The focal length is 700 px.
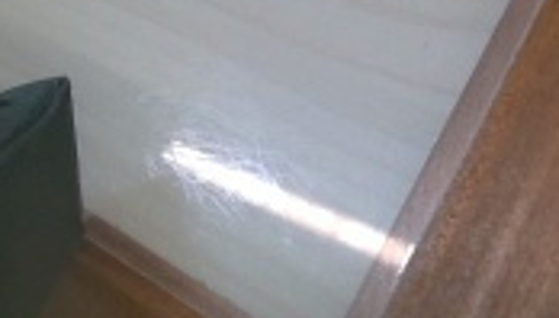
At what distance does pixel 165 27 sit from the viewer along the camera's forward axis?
17.7 centimetres

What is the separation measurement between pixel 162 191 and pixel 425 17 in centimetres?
7.0

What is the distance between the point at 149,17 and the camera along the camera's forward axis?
0.18m

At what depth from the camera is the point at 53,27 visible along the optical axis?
0.630 feet

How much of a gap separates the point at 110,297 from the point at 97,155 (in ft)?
0.27

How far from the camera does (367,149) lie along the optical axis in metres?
0.14

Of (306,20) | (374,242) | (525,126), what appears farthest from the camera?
(306,20)

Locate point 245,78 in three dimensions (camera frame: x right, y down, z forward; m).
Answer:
(-0.008, -0.019, 0.161)

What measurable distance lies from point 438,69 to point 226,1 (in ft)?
0.19

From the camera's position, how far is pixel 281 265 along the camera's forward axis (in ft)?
0.46

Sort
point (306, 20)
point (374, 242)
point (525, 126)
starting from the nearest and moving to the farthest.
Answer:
point (525, 126) → point (374, 242) → point (306, 20)

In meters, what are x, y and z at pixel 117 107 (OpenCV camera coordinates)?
(-0.040, -0.013, 0.172)

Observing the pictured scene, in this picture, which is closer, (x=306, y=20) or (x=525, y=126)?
(x=525, y=126)

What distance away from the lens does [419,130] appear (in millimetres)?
141

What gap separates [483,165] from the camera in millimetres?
78

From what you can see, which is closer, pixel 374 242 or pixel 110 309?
pixel 110 309

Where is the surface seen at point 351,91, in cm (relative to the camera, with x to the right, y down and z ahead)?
(1.6, -1.5, 15.0)

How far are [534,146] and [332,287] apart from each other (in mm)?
66

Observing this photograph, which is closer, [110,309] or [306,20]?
[110,309]

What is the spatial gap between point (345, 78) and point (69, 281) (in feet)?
0.26

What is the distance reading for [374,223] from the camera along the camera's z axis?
137mm

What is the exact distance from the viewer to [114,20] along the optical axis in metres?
0.18

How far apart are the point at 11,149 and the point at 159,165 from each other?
0.08 m
